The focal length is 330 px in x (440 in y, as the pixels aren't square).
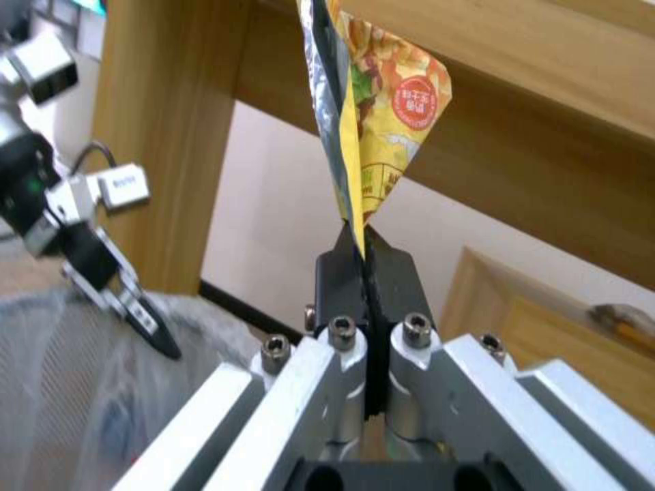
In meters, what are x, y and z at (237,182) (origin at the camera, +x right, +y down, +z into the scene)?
(-0.305, -0.160, 1.104)

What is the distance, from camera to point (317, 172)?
3.460ft

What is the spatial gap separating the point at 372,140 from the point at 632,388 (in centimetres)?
58.8

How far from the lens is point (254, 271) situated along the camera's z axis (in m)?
1.143

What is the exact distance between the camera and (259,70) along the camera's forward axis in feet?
2.571

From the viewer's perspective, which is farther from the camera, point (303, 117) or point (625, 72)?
point (303, 117)

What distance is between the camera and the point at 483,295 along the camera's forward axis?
66.3 centimetres

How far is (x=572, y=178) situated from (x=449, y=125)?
0.785 ft

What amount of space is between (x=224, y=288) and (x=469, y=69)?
0.986 m

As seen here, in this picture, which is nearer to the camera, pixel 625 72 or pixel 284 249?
pixel 625 72

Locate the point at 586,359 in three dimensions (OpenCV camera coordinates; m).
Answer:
(0.385, 0.127, 0.494)

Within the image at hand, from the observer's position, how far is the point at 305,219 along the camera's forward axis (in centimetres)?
108.4

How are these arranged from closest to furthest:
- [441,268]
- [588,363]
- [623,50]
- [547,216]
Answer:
[623,50]
[588,363]
[547,216]
[441,268]

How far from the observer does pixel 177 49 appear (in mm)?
576

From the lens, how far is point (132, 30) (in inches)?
18.96

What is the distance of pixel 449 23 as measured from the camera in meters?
0.383

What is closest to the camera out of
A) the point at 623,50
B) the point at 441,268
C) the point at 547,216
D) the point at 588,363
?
the point at 623,50

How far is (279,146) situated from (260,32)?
336 millimetres

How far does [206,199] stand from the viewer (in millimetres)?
792

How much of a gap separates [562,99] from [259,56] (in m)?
0.627

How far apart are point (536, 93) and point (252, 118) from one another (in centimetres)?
86.0

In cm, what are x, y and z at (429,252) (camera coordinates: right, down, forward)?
(31.0, 1.5, 103.0)

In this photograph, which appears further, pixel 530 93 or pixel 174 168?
pixel 174 168
